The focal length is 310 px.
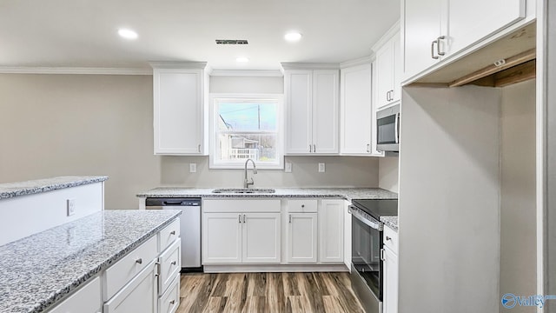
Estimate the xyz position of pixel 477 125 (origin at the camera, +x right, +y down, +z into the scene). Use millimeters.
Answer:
(1064, -165, 1640)

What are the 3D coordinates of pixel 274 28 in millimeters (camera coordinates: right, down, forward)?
(-25, -1074, 2574)

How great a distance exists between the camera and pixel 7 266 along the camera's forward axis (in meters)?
1.19

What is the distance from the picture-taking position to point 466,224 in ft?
5.37

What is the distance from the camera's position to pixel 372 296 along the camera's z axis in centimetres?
230

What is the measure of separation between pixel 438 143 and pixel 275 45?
1881 mm

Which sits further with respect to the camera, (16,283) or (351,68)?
(351,68)

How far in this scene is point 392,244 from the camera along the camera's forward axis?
6.46 ft

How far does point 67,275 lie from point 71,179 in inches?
50.4

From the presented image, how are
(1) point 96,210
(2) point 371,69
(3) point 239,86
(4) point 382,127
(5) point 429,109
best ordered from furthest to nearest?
(3) point 239,86 → (2) point 371,69 → (4) point 382,127 → (1) point 96,210 → (5) point 429,109

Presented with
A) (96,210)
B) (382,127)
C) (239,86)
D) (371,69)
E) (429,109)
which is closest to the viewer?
(429,109)

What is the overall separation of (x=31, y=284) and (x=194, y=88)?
280 cm

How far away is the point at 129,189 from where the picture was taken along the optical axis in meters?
3.92

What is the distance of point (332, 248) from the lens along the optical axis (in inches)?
133

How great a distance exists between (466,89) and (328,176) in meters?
2.41

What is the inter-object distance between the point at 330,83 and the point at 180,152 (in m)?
1.93

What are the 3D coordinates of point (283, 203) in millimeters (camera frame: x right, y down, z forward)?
(62, 511, 3379)

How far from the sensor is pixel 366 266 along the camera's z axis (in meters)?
2.54

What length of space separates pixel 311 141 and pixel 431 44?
2.30 m

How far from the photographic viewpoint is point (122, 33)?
2688mm

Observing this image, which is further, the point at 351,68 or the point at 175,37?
the point at 351,68

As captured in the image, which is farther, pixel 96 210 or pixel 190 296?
pixel 190 296

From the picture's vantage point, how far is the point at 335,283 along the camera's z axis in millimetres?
3158
